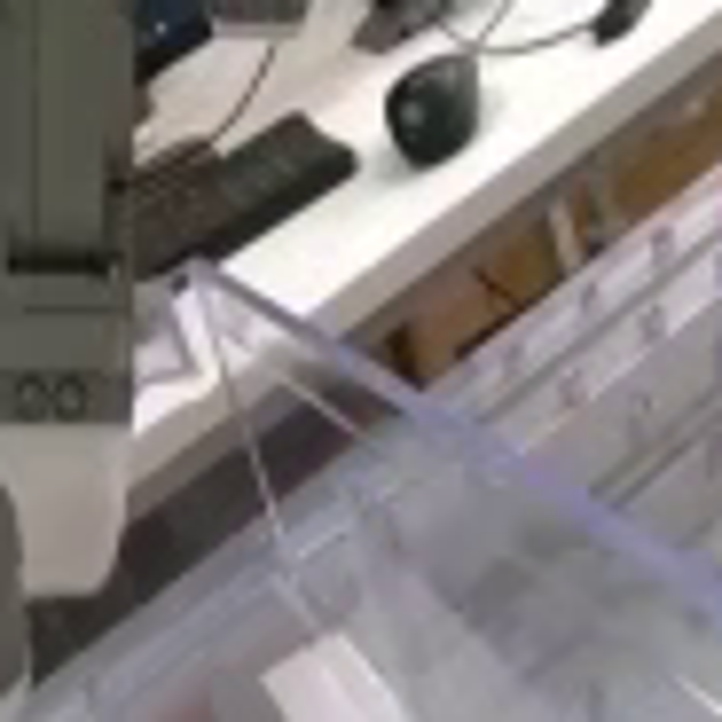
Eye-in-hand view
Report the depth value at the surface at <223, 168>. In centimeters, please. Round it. 83cm
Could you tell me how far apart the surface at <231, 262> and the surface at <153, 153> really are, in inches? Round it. 15in
